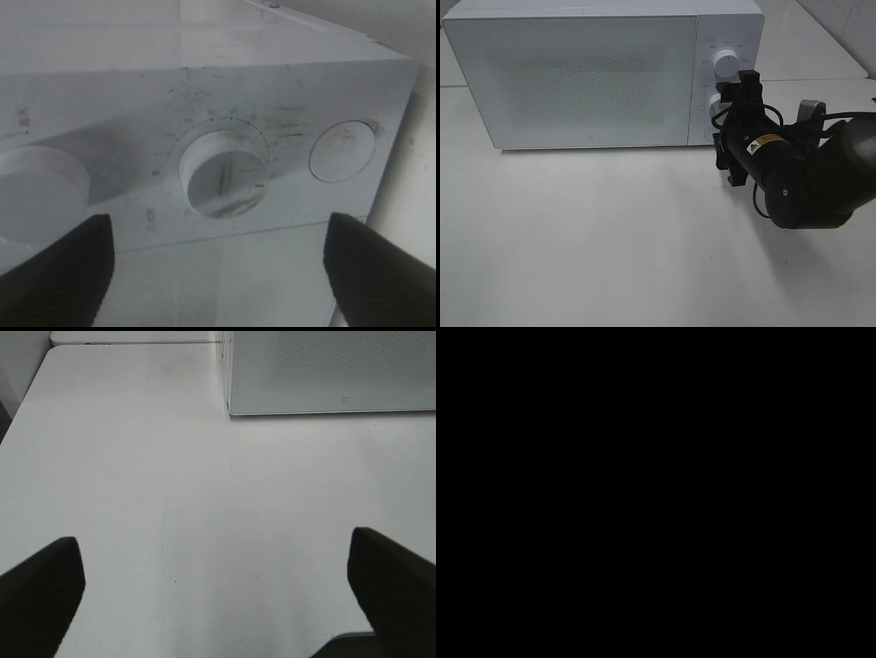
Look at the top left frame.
1. Can I get the width of the round button near (342, 152)?
about 1.4 inches
2. Give the depth of the round button near (342, 152) relative to the camera.
about 6.6 inches
